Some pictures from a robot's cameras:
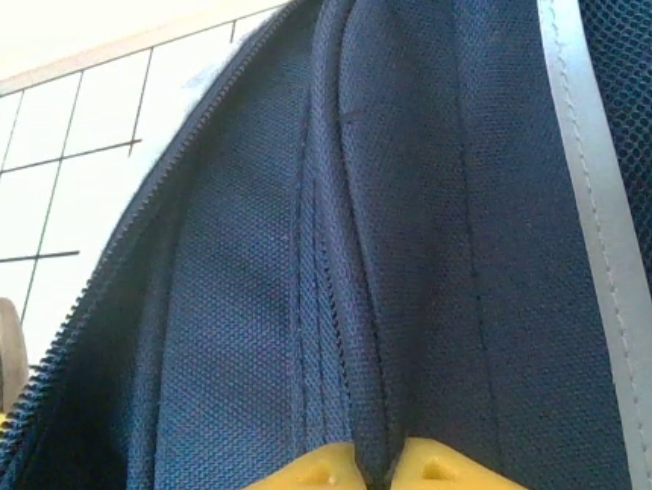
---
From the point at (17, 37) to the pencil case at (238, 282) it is 65 centimetres.
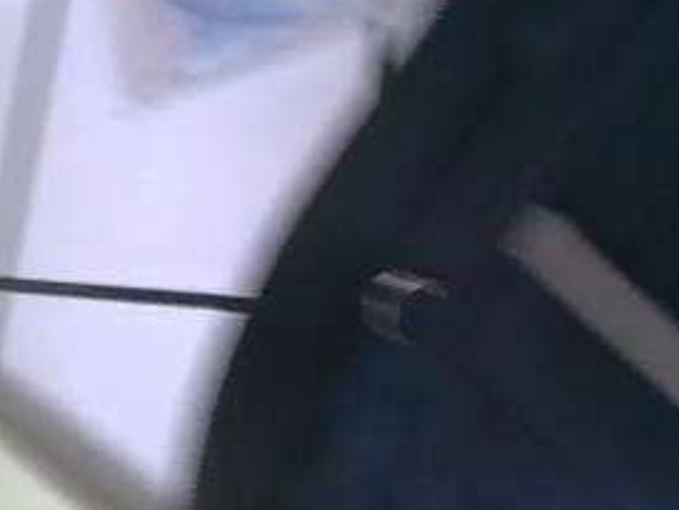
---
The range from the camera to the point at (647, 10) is 17 centimetres.
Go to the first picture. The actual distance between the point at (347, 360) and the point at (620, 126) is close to 8 centimetres.
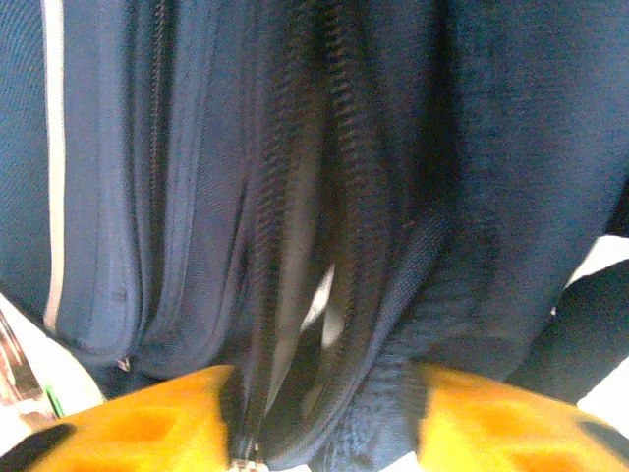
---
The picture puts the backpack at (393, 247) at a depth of 8 centimetres.
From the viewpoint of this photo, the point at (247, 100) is 8 centimetres away.
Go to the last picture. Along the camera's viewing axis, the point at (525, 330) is 8 centimetres out.
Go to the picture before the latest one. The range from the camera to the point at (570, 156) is 16 centimetres.
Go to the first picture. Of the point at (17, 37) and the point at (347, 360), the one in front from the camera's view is the point at (347, 360).
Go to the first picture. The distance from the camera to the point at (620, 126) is 12 centimetres.
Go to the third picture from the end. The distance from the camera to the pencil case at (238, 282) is 12 centimetres.
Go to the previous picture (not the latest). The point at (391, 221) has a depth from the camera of 18 centimetres.
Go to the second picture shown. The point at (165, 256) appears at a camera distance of 26 centimetres.
